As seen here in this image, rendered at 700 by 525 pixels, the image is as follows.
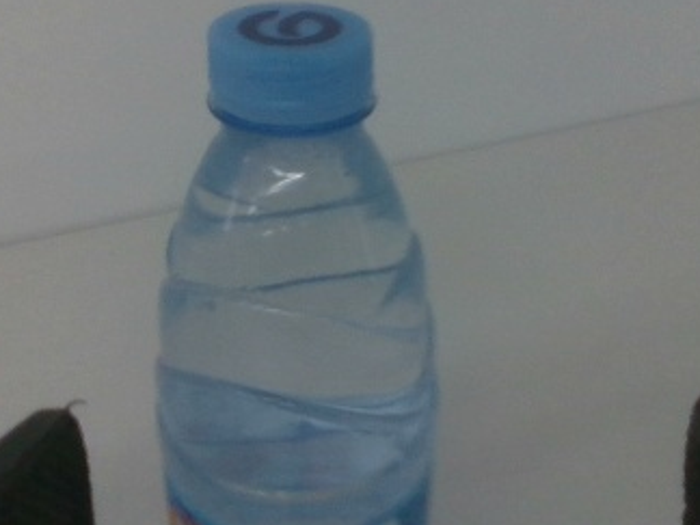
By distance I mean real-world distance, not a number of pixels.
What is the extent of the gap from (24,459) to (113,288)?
0.29 m

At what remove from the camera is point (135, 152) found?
0.42 metres

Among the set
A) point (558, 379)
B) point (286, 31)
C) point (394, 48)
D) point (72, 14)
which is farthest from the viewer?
point (394, 48)

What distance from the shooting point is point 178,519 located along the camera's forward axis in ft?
0.74

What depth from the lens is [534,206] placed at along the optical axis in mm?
445

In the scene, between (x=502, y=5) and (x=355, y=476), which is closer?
(x=355, y=476)

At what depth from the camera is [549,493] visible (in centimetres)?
30.2

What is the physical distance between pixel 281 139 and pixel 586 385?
0.670 ft

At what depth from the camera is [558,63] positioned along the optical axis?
48.4cm

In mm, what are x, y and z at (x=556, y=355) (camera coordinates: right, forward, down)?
(75, 357, 34)

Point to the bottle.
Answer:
[297, 333]

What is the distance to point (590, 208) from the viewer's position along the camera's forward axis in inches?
17.49

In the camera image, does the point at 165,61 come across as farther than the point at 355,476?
Yes

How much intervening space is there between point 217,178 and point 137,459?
153 millimetres

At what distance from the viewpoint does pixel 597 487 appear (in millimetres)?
304

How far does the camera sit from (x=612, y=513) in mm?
296

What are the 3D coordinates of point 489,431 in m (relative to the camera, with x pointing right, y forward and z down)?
(0.046, 0.324, 0.056)

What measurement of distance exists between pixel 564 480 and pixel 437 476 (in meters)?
0.04
